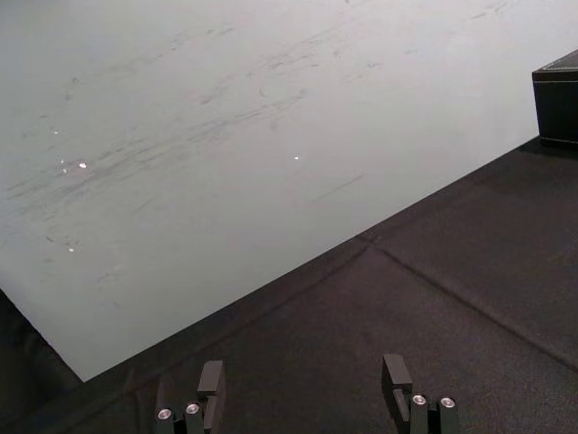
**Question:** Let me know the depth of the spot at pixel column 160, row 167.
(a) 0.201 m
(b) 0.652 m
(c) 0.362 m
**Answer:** b

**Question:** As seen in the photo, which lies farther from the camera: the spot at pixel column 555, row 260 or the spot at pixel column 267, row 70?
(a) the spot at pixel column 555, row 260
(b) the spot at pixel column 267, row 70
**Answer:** b

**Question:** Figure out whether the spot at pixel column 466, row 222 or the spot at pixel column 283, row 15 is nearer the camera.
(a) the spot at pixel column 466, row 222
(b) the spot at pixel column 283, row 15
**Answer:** a

